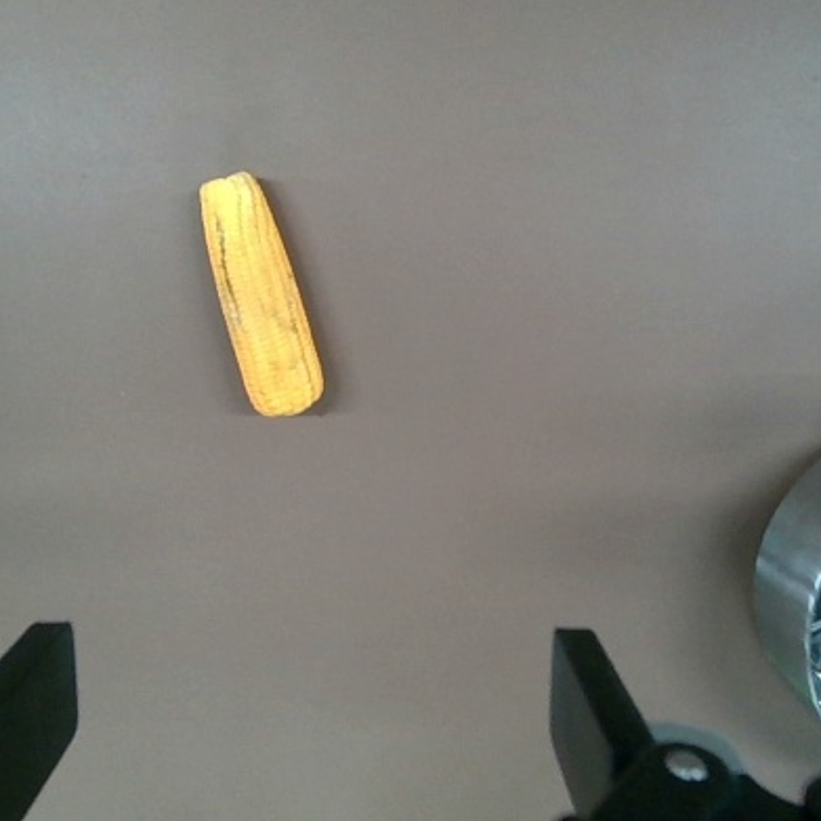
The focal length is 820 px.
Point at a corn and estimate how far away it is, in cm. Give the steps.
Position in the image: (250, 263)
Opposite edges: (226, 178), (293, 415)
Size in the image = √((293 − 226)² + (415 − 178)²) = 246 px
Real size ≈ 15.2 cm
Distance = focal length × real size / size in the image = 820 × 15.2 / 246 = 50.7 cm
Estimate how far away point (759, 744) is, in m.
0.577
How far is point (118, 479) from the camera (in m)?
0.566
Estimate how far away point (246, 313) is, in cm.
50.0
